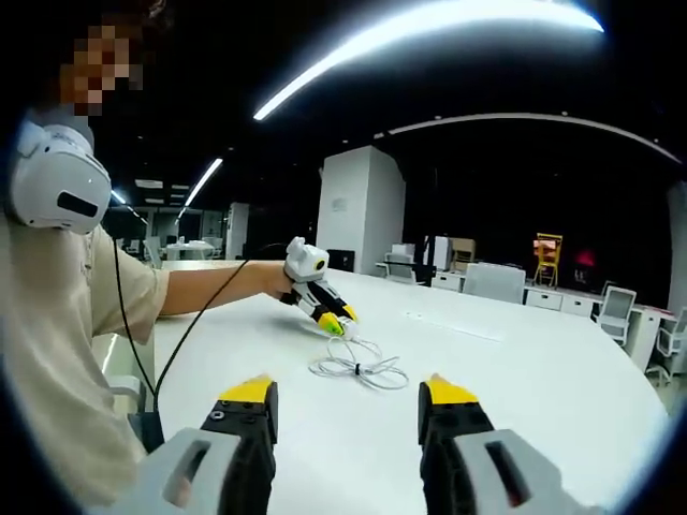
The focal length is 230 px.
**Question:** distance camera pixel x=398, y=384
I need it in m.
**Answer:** I'd estimate 0.270 m.

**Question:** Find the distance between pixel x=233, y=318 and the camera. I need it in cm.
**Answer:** Estimated at 45.1 cm.

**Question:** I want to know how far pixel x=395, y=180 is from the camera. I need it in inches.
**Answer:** That's 137.1 in.

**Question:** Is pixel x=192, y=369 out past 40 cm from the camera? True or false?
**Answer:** false

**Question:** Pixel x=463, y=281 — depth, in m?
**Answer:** It's about 2.247 m away.

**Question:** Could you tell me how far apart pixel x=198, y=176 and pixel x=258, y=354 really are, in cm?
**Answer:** 565.7 cm

